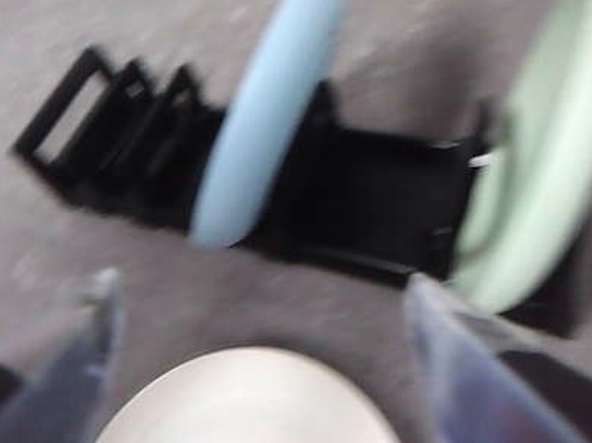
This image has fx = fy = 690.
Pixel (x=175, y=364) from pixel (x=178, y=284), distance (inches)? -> 2.4 inches
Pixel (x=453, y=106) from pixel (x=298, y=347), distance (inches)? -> 8.5 inches
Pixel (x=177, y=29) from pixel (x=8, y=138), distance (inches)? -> 7.7 inches
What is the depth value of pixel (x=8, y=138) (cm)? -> 65.5 centimetres
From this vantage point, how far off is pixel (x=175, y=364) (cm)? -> 47.4 centimetres
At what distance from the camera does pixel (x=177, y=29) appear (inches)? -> 26.5 inches
